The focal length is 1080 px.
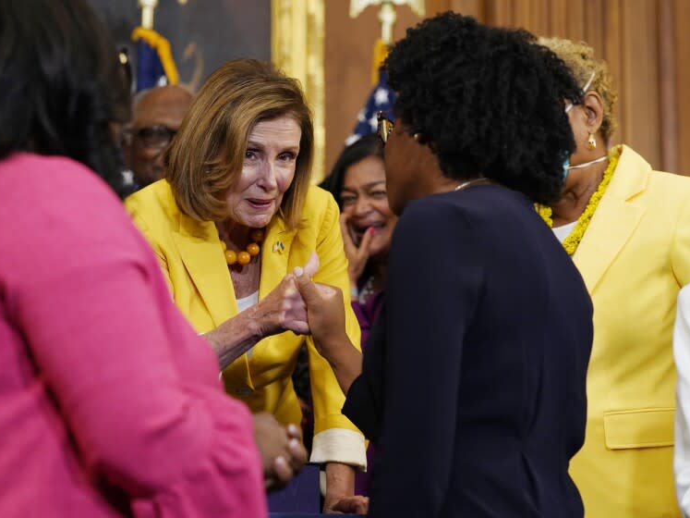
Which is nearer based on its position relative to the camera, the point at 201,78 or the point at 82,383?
the point at 82,383

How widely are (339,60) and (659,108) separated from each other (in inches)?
59.9

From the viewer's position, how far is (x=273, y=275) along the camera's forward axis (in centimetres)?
292

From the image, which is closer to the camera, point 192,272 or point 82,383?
point 82,383

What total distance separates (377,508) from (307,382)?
195 cm

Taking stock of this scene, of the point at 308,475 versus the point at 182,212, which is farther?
the point at 182,212

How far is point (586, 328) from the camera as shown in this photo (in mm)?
1913

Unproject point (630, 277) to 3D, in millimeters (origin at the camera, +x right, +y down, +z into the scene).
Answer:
(724, 48, 2746)

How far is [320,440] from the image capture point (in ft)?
9.27

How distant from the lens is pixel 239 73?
9.54 ft

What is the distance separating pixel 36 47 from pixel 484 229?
2.64 feet

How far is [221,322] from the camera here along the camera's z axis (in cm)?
279

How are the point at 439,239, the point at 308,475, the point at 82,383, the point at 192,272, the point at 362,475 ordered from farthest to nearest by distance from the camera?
the point at 362,475 > the point at 192,272 > the point at 308,475 > the point at 439,239 > the point at 82,383

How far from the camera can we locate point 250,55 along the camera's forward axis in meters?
5.32

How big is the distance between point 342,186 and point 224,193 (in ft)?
4.64

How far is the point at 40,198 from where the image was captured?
3.85 ft

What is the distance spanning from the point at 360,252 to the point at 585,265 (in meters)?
1.39

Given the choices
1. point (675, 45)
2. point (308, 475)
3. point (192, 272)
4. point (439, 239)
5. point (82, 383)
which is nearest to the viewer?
point (82, 383)

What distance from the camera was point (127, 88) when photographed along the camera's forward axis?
4.48 feet

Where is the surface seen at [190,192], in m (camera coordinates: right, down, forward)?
(-0.40, -0.17, 2.82)

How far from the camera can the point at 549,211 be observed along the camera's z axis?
312 centimetres

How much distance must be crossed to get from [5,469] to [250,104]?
1810mm

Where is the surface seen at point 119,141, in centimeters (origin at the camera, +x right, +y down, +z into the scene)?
(-29, -15, 137)
